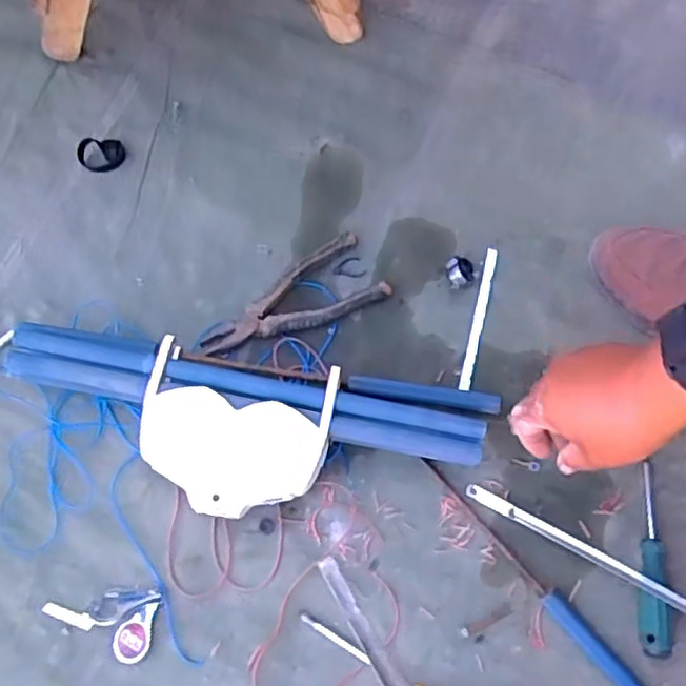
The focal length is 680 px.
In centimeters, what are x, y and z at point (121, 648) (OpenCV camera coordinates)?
(-16.5, 22.8, 51.0)

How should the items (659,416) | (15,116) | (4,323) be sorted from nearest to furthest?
1. (659,416)
2. (4,323)
3. (15,116)

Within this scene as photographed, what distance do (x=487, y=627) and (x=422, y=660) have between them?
0.188ft

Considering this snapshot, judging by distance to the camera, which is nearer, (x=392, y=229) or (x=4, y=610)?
(x=4, y=610)

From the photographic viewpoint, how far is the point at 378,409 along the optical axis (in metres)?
0.519

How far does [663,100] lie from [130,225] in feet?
1.714

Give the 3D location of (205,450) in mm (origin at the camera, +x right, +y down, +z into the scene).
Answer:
(-102, 80, 509)

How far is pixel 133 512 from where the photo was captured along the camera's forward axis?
0.541 meters

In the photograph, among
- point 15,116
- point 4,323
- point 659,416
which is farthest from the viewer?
point 15,116

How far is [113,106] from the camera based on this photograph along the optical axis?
25.46 inches

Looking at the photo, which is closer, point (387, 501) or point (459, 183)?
point (387, 501)

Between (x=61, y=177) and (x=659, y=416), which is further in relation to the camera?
(x=61, y=177)

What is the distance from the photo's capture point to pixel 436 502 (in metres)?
0.553

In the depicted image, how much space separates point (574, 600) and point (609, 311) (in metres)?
0.240

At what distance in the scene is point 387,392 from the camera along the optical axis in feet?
1.847

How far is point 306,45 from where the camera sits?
0.668 m

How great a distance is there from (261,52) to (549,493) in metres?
0.490

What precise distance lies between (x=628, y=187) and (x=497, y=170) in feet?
0.395

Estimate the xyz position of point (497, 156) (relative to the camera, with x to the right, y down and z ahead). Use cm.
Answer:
(14.4, -17.4, 63.7)

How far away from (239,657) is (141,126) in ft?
1.547

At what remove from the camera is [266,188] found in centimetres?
63.1

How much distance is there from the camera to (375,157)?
0.634 m

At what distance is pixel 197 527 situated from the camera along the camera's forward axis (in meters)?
0.539
